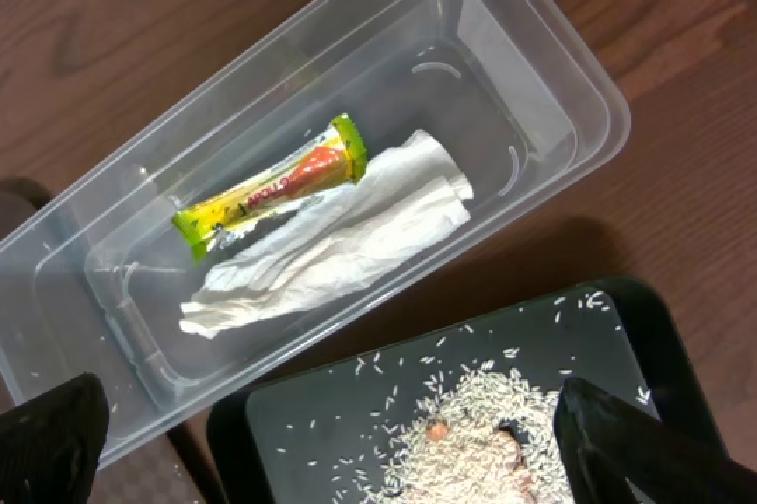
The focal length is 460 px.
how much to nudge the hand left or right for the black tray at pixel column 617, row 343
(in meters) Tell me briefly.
Probably 0.173 m to the right.

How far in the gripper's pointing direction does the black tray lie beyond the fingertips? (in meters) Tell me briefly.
0.151 m ahead.

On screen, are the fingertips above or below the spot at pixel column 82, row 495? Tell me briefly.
The fingertips appear above the spot at pixel column 82, row 495 in the picture.

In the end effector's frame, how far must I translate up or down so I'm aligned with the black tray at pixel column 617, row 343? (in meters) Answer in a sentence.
Shift 0.091 m down.

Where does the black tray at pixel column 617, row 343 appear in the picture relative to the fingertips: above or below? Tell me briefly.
The black tray at pixel column 617, row 343 appears above the fingertips in the picture.

